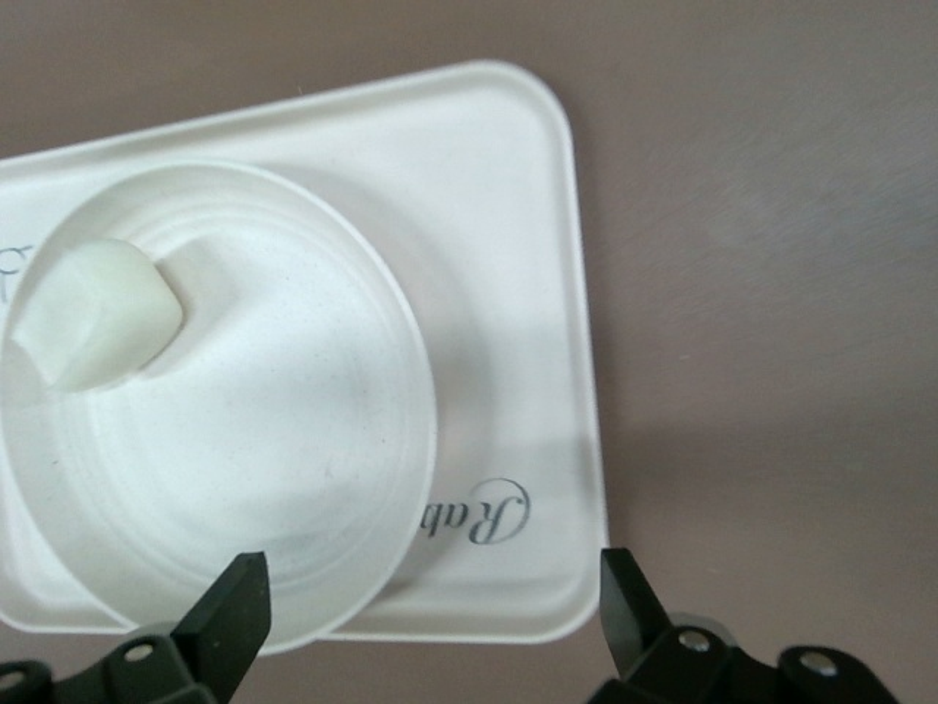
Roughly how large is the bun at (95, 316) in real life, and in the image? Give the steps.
Real span ≈ 5.0 cm
Edges: (59, 264), (133, 371)
Span in the image = √((133 − 59)² + (371 − 264)²) = 130 px
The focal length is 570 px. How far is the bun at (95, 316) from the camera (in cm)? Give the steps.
Distance from the camera = focal length × real span / span in the image = 570 × 5.0 / 130 = 21.9 cm
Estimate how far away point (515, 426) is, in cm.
22.3
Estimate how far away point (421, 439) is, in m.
0.23
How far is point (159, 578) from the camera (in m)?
0.26
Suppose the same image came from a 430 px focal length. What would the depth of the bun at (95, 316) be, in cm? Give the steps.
Distance from the camera = focal length × real span / span in the image = 430 × 5.0 / 130 = 16.5 cm
